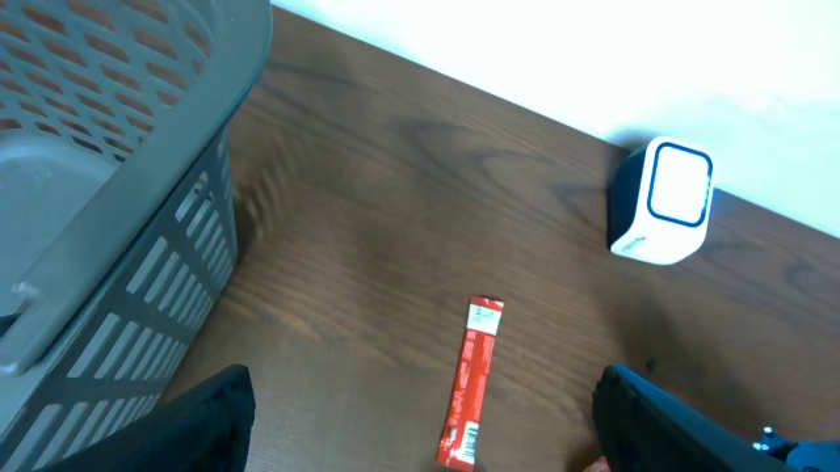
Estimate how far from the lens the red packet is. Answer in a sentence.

It's about 37.7 centimeters away.

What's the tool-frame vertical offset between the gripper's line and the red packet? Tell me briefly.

26.6 centimeters down in the wrist view.

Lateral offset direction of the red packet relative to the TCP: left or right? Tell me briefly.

Right, judging by the image.

